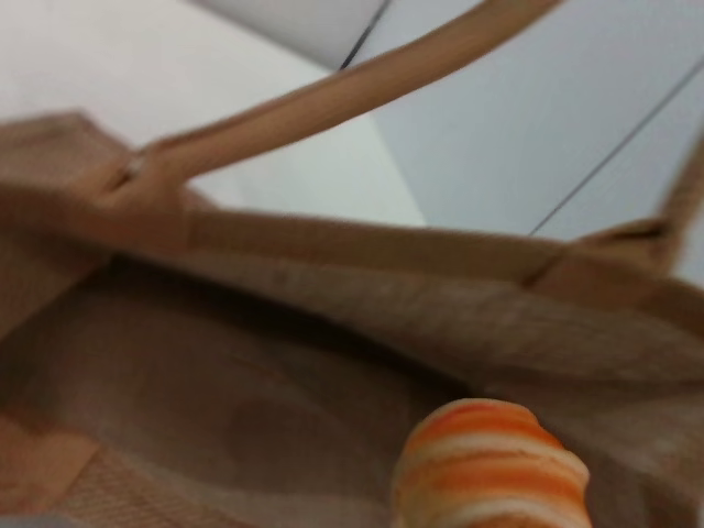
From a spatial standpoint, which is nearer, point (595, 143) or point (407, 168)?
point (595, 143)

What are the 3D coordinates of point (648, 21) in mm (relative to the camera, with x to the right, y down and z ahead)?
(224, -190, 522)

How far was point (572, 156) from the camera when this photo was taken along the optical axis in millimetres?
558

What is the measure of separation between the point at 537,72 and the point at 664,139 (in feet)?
0.52

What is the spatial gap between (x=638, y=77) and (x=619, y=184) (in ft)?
0.28

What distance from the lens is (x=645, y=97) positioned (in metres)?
0.51

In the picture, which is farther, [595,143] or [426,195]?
[426,195]

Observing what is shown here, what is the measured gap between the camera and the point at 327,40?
0.86m

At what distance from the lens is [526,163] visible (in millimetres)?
600

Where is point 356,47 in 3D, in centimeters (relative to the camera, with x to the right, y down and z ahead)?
(-0.3, -28.4, 87.3)

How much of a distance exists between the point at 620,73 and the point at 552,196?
0.358 feet

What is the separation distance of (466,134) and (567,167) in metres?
0.14

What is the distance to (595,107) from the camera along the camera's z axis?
54.8 centimetres

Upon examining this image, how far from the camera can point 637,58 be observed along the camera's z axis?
1.719ft

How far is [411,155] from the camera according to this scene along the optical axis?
74.6 cm

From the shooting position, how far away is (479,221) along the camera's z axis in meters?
0.64

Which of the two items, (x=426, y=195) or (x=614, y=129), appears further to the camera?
(x=426, y=195)

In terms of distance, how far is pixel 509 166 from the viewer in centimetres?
61.7

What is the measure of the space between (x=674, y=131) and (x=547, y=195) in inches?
4.67

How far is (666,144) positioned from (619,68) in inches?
3.44

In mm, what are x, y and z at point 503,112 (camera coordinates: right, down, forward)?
(137, -146, 637)
